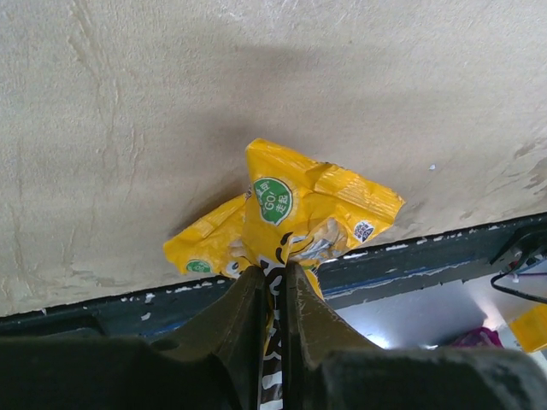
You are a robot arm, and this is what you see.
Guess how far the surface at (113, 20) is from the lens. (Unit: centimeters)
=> It's about 12.2 cm away.
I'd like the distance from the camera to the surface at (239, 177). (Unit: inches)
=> I'd estimate 7.9 in.
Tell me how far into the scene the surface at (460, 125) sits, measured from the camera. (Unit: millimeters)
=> Looks like 214 mm.
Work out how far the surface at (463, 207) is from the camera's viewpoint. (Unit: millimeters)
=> It's roughly 307 mm from the lens.
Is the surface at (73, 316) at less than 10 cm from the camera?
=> No.
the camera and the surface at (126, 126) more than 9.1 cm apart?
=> Yes.
